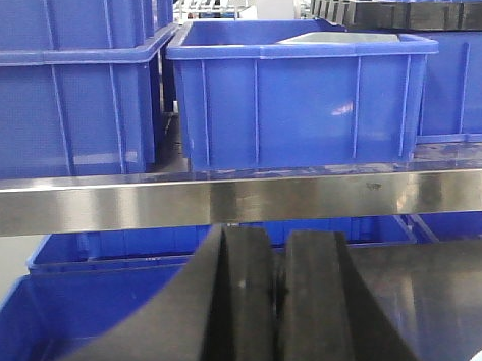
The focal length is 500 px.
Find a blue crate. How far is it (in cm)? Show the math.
Position in the image: (266, 103)
Endpoints: (177, 95), (420, 88)
Size in the image = sqrt((420 - 177)^2 + (95 - 88)^2) = 243 px
Real size: about 31.1 cm
Distance = focal length * real size / size in the image = 500 * 31.1 / 243 = 64.0 cm
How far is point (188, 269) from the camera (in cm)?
9.4
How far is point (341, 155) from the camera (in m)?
0.671
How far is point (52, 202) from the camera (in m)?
0.613
